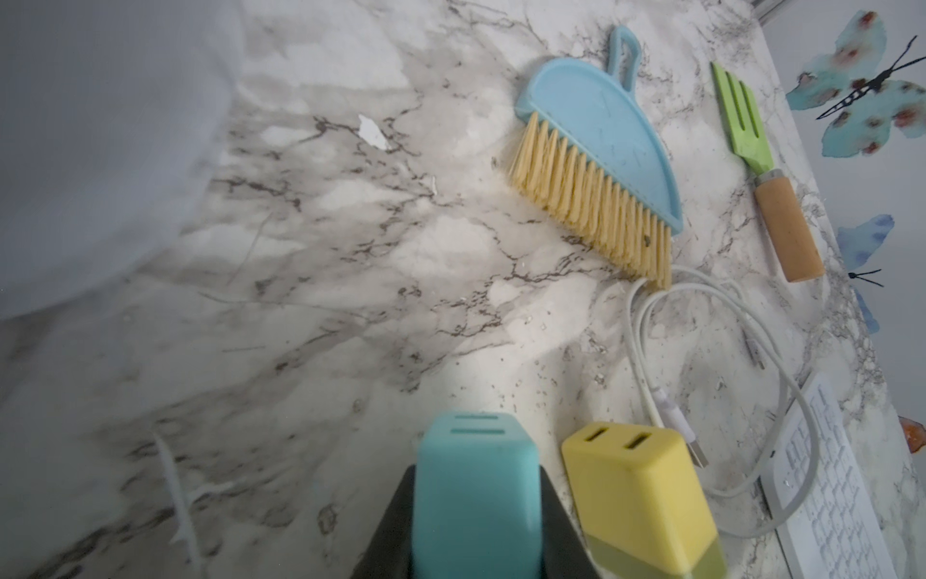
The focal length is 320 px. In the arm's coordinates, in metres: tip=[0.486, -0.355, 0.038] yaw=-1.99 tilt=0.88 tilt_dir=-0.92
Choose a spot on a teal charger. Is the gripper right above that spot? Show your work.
Teal charger: pixel (476, 476)
Where the gripper would land: (440, 466)
Offset right in the picture: about -0.015 m (measured in the arm's xy plane; from this camera angle, the point appears right of the landing spot)
Offset up in the picture: about 0.007 m (measured in the arm's xy plane; from this camera angle, the point appears below the landing spot)
Picture right, in the arm's axes = (cos(yaw), sin(yaw)) = (cos(-1.99), sin(-1.99)) = (-0.407, -0.913)
Picture up, in the arm's axes = (-sin(yaw), cos(yaw)) = (0.913, -0.407)
Move = offset right * picture right + offset up * picture up = -0.015 * (-0.407, -0.913) + 0.007 * (0.913, -0.407) = (0.012, 0.011) m
Goal = tip + move = (0.486, -0.355) + (0.012, 0.011) = (0.498, -0.344) m
Length of the move = sqrt(0.012^2 + 0.011^2) = 0.016 m
Lined up (within 0.02 m)? 0.016 < 0.02, so yes
